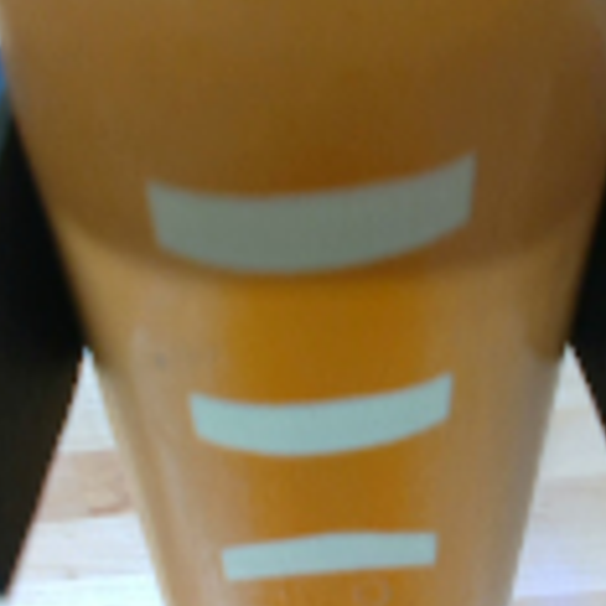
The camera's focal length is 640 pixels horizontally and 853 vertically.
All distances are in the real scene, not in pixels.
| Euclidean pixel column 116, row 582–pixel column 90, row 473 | 6.9 cm. |
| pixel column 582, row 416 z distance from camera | 30.2 cm. |
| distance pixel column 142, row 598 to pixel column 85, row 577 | 3.3 cm. |
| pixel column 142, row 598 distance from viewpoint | 36.6 cm. |
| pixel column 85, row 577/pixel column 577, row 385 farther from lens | Pixel column 85, row 577. |
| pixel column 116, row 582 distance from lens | 36.0 cm. |
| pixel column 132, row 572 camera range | 35.5 cm. |
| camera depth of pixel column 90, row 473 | 31.7 cm. |
